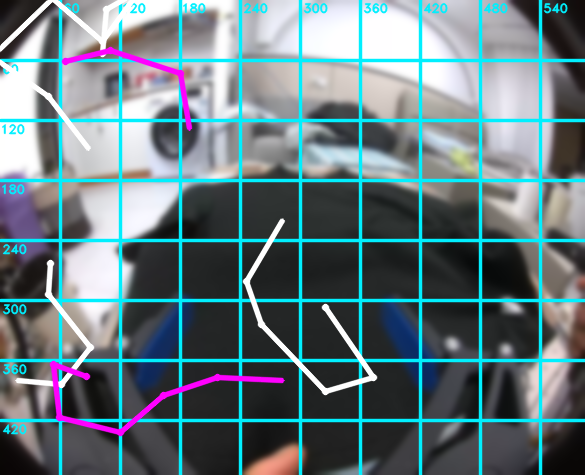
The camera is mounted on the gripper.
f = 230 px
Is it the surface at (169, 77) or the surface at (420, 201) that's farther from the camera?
surface at (169, 77)
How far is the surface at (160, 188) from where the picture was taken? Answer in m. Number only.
1.874
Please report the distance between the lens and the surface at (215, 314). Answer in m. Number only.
0.242
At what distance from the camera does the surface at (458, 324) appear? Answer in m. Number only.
0.224
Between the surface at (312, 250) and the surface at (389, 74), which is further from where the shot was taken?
surface at (389, 74)
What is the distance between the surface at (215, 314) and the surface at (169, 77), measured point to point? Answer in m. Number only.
2.367
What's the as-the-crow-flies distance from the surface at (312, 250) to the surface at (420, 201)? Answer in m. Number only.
0.463
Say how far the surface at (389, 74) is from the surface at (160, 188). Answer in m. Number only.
3.161
